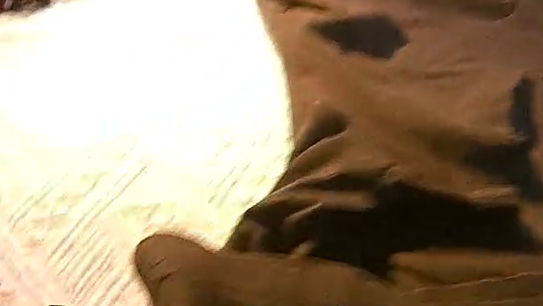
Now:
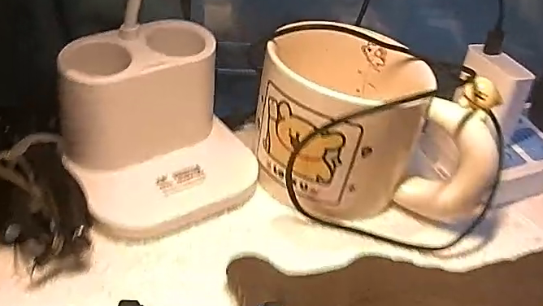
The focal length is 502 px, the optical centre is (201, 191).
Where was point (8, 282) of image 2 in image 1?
[8, 20]
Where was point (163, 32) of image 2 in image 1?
out of view
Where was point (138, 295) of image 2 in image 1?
[81, 11]
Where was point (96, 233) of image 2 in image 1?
out of view
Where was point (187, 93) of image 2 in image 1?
out of view
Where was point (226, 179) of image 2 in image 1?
out of view
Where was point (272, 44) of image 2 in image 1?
out of view
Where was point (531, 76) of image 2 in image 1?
out of view
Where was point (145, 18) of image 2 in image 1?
out of view
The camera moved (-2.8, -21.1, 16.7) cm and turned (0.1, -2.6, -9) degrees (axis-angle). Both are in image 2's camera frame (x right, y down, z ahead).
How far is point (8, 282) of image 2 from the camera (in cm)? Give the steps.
Match in image 1: (8, 20)
Lens distortion: too large to triangulate
Depth by eye: about 22.7 cm
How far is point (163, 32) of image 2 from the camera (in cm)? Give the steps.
Match in image 1: out of view, so can't triangulate
Depth by eye: about 27.5 cm
